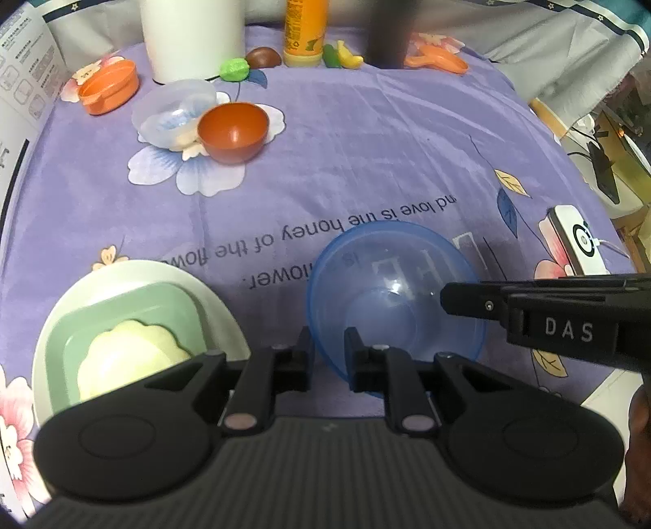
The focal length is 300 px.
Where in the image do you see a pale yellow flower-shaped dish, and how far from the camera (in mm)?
(130,358), 162 mm

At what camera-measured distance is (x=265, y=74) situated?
333 millimetres

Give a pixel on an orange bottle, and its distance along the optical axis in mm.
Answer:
[305,32], 299 mm

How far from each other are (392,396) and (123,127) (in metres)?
0.380

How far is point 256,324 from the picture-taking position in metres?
0.196

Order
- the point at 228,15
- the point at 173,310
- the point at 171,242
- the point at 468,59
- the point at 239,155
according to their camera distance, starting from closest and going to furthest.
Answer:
the point at 173,310, the point at 171,242, the point at 239,155, the point at 228,15, the point at 468,59

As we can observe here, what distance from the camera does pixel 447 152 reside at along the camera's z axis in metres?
0.303

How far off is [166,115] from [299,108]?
0.158m

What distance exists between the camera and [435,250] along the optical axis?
0.558 ft

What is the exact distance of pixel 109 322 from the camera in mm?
170

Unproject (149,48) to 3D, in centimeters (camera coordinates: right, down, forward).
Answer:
(-23.3, -27.8, 26.9)

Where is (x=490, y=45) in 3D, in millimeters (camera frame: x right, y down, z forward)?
(343, -456, 446)

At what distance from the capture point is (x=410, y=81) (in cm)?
36.4

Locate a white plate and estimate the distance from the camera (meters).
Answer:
(218, 305), 0.179 meters

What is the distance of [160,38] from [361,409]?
442mm

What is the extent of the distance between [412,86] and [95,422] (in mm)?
455

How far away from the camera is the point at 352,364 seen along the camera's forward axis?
0.102 metres

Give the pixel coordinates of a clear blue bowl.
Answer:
(394, 293)

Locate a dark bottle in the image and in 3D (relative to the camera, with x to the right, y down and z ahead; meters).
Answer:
(390, 32), at (0.088, -0.321, 0.327)

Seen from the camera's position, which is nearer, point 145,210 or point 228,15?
point 145,210

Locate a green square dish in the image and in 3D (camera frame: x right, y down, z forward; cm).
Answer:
[121,309], at (-14.5, 3.4, 17.5)

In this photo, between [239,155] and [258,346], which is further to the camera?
[239,155]

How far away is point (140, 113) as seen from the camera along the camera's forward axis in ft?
0.894
